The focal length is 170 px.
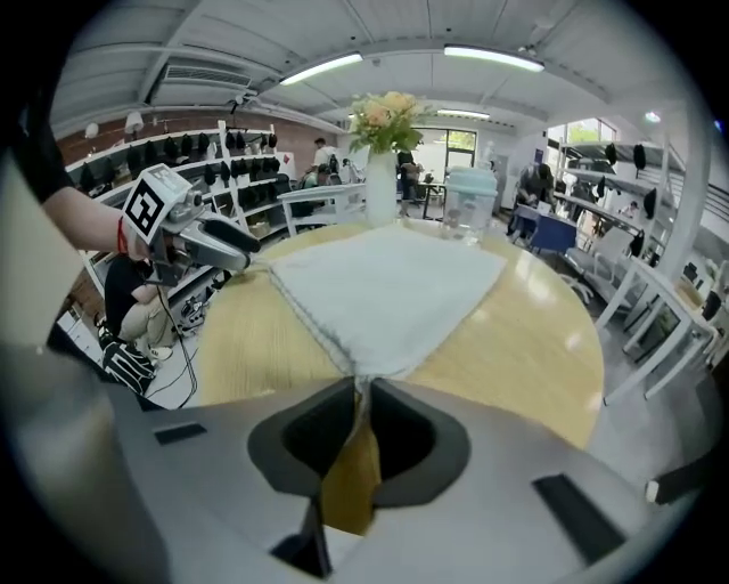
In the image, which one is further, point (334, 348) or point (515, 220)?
point (515, 220)

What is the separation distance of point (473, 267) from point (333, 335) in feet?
0.702

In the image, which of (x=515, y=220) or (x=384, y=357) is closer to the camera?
(x=384, y=357)

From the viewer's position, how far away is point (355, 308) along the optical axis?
164 millimetres

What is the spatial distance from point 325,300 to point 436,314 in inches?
4.52

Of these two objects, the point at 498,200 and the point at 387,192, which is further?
the point at 498,200

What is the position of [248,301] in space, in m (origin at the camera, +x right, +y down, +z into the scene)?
(-0.156, 0.010, 0.199)

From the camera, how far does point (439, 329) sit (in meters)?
0.142

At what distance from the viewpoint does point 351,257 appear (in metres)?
0.259

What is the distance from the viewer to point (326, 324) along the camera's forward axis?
0.155 m

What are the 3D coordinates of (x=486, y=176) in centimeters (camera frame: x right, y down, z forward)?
(20.1, -19.9, 22.0)

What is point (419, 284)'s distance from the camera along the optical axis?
7.14 inches

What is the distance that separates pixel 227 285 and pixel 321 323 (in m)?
0.203

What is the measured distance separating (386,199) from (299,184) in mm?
2791

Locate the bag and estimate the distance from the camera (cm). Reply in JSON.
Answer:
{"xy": [383, 285], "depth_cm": 17.9}

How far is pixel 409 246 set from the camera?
0.279 metres

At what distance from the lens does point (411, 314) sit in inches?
5.86

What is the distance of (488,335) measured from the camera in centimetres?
14.2
